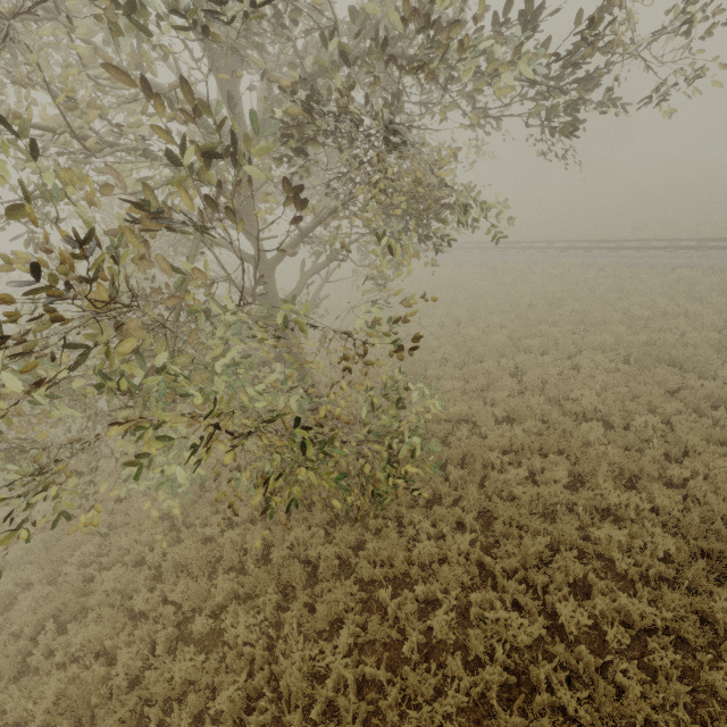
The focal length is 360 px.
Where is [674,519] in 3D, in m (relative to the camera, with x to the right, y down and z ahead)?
(5.82, 2.92, 6.80)

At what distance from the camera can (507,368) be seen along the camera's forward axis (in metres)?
12.4

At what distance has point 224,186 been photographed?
21.7 ft

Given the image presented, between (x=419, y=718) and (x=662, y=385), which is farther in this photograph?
(x=662, y=385)

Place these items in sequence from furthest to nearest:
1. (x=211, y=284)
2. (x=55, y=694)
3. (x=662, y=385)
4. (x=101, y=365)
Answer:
(x=662, y=385) > (x=55, y=694) > (x=211, y=284) > (x=101, y=365)

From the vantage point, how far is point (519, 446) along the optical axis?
8.96 meters

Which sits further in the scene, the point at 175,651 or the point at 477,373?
the point at 477,373

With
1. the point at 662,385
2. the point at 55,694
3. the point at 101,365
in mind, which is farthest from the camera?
the point at 662,385

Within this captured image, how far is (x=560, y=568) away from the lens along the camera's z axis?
669 cm

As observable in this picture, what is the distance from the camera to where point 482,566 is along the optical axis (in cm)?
706

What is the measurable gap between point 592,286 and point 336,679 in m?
18.1

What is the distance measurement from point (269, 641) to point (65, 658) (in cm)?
364

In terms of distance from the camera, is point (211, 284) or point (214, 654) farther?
point (214, 654)

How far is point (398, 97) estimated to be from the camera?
13.8 ft

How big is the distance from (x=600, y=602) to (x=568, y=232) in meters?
27.2

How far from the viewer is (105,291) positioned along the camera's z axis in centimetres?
315

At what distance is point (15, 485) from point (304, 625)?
506cm

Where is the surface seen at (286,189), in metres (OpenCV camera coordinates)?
(-0.88, -2.01, 4.18)

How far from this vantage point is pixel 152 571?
25.8ft

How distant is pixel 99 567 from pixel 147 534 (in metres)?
1.28

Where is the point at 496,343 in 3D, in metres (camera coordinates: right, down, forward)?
(4.92, -0.73, 13.39)

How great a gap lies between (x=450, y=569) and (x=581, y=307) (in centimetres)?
1313

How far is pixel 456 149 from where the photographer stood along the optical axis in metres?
4.02
